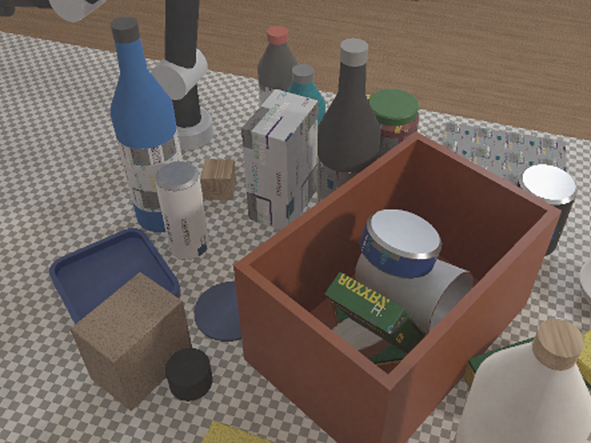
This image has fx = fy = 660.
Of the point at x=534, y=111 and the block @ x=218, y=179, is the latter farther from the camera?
no
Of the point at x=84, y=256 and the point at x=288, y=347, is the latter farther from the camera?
no
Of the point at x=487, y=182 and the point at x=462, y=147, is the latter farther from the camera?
yes
